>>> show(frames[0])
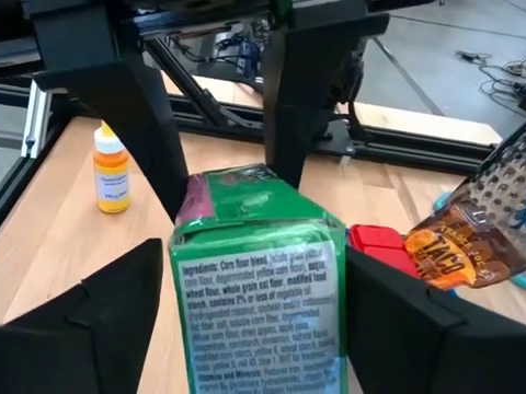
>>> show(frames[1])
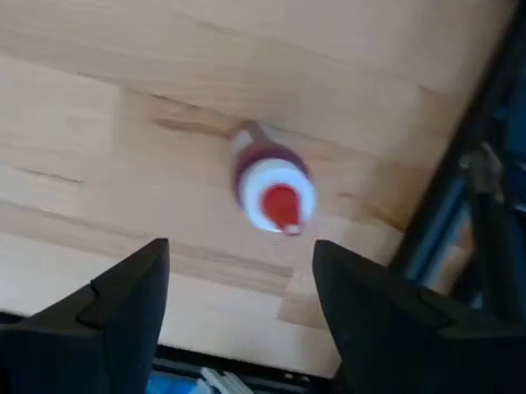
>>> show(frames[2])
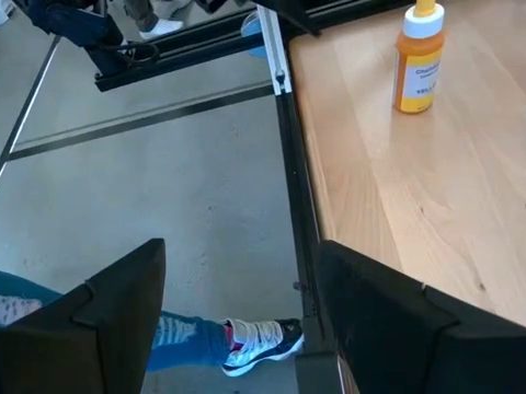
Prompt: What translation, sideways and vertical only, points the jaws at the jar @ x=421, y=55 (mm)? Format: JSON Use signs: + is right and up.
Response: {"right_mm": 163, "up_mm": 62}

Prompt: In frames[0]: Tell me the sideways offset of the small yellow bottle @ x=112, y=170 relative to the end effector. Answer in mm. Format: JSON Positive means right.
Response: {"right_mm": -110}

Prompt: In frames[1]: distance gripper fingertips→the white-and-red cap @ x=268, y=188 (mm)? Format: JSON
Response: {"value_mm": 36}

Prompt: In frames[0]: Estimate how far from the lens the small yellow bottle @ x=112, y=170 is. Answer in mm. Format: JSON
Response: {"value_mm": 353}

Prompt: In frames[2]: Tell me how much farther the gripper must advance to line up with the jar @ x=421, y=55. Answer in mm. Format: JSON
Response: {"value_mm": 220}

